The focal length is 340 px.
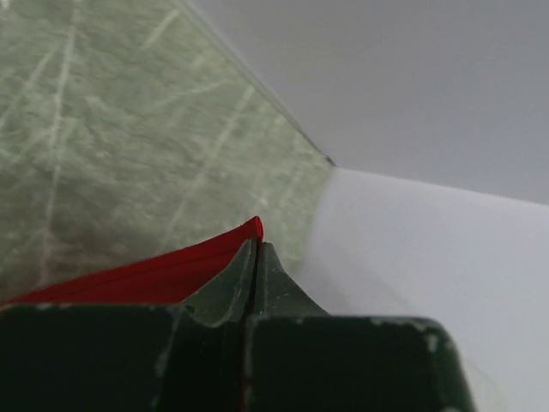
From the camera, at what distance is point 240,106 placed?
18.11 inches

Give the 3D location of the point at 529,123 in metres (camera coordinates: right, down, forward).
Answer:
(0.284, -0.094, 0.368)

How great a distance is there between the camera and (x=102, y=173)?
0.32 m

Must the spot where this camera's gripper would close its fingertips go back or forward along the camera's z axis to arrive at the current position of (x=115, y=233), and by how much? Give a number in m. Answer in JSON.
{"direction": "forward", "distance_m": 0.193}

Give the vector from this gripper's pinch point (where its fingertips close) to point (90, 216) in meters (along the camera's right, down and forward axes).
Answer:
(-0.168, -0.010, 0.167)

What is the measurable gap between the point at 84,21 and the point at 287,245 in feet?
1.61

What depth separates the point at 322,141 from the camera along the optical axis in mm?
638

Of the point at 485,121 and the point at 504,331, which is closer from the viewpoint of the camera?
the point at 485,121

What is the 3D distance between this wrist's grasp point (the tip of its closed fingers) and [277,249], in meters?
0.49

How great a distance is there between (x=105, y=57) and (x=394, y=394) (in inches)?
13.60

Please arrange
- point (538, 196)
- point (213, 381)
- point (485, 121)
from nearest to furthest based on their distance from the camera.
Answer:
1. point (213, 381)
2. point (485, 121)
3. point (538, 196)

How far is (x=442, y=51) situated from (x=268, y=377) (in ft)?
1.14

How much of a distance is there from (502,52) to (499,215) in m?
0.42

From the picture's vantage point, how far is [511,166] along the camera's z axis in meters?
0.49

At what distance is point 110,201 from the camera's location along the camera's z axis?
33.1cm

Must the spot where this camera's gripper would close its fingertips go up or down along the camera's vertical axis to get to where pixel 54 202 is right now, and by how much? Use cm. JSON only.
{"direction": "up", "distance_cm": 2.2}

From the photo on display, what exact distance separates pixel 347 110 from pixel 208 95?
200 millimetres

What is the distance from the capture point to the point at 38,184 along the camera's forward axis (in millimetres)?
274

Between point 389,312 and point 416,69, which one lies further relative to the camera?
point 389,312

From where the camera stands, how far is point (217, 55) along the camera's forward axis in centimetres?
40.4

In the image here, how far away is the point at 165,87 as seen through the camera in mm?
354

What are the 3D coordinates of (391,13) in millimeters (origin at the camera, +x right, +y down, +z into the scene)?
(98, -162, 276)

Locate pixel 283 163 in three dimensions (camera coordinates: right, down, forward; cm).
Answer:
(1.8, -7.8, 58.5)

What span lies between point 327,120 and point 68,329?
0.54 metres

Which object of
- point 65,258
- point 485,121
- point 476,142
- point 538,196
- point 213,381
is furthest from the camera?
point 538,196

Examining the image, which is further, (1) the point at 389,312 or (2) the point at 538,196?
(1) the point at 389,312

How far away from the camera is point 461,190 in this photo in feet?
2.13
